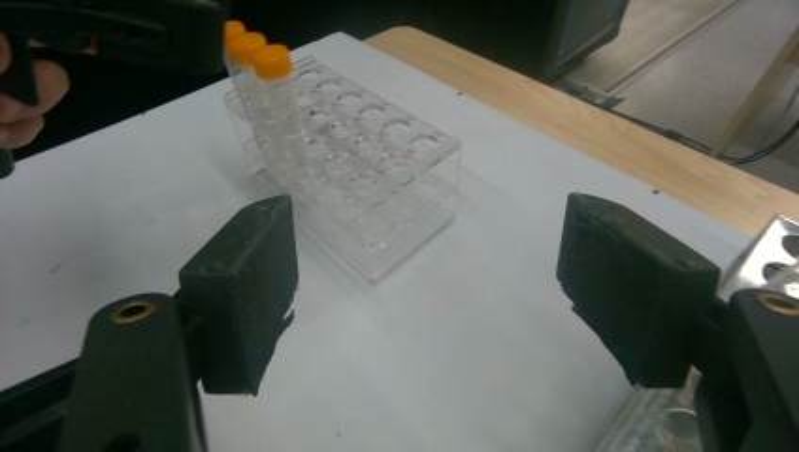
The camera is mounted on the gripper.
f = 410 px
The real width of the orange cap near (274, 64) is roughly 2.1 cm.
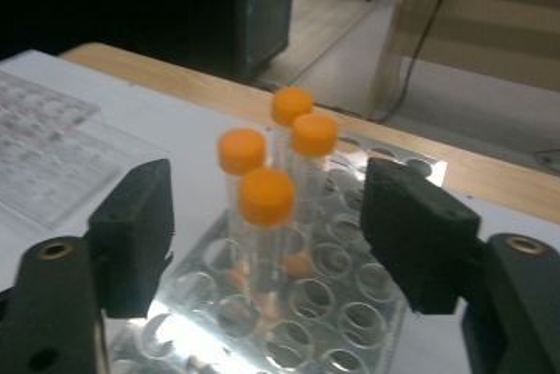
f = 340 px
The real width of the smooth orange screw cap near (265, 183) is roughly 1.9 cm.
